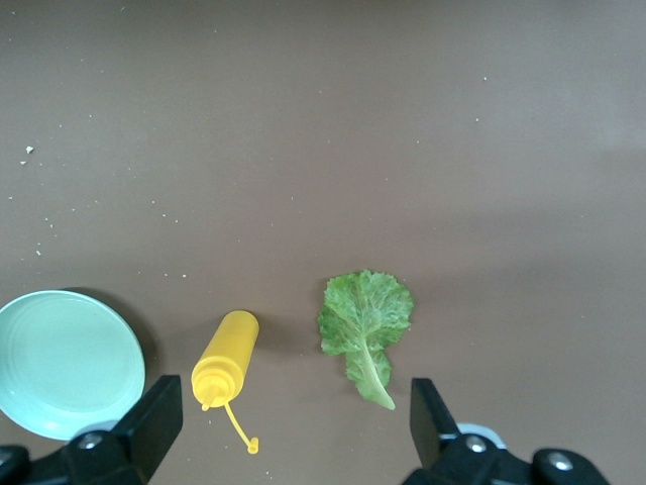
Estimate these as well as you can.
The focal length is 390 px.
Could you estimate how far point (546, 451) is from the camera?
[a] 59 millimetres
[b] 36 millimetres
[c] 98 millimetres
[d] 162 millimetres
[c] 98 millimetres

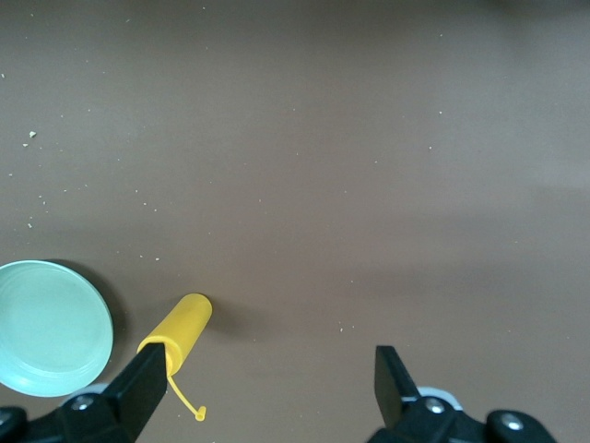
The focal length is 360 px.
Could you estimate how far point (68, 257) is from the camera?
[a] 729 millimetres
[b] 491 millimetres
[b] 491 millimetres

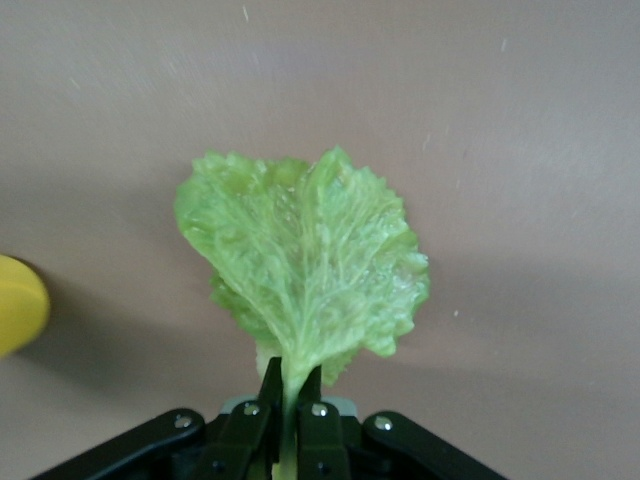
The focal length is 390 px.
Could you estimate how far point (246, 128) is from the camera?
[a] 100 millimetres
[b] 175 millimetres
[b] 175 millimetres

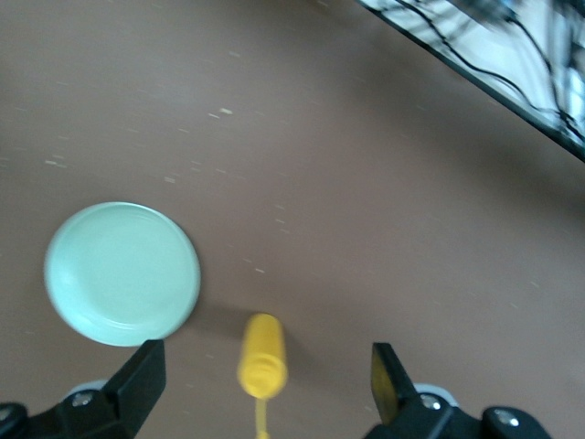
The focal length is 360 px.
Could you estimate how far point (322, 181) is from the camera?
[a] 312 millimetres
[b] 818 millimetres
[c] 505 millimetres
[c] 505 millimetres

